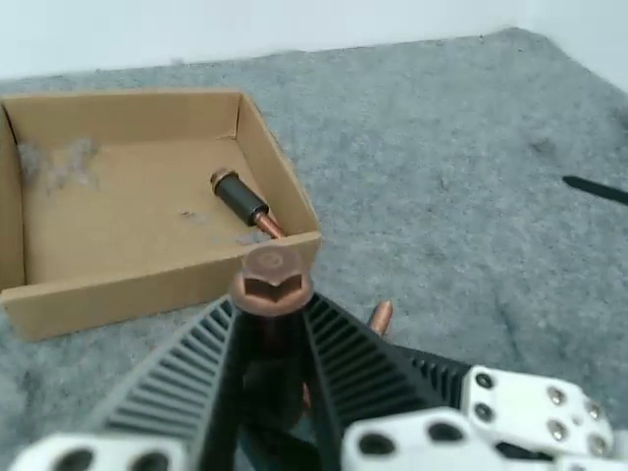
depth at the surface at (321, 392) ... 0.092 m
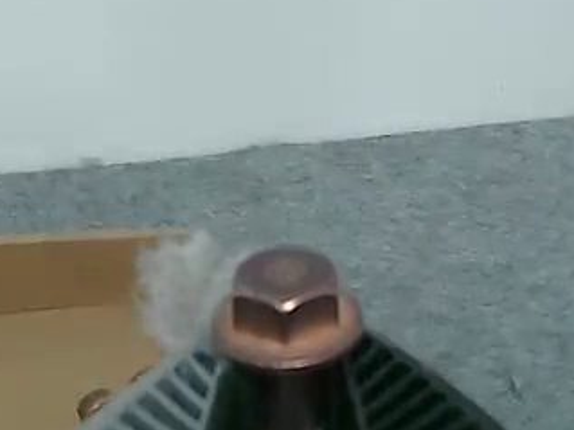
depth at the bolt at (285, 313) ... 0.115 m
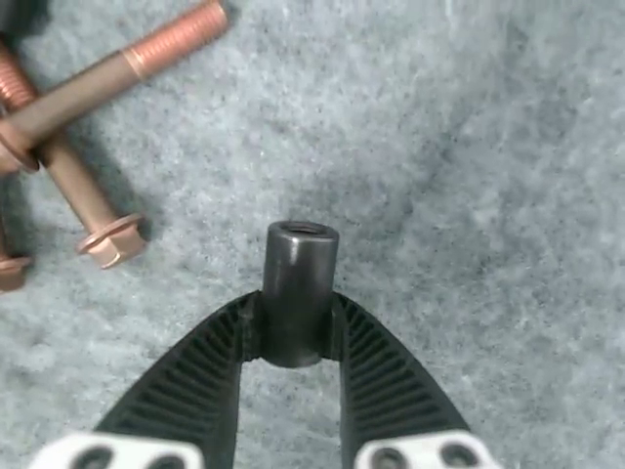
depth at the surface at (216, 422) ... 0.084 m
